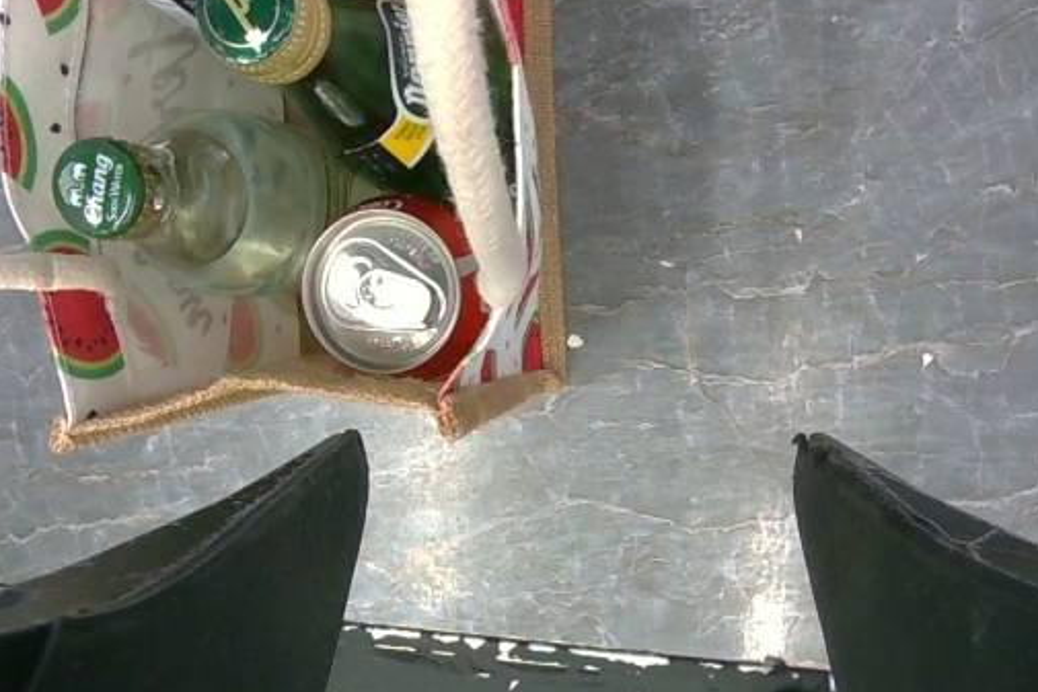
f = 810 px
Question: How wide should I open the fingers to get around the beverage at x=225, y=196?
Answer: approximately 74 mm

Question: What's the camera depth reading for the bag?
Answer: approximately 279 mm

